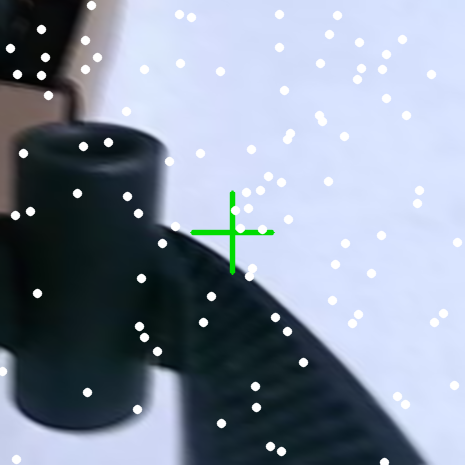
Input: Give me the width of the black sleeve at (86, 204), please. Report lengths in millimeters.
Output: 20mm
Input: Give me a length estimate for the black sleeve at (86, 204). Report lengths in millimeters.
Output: 42mm
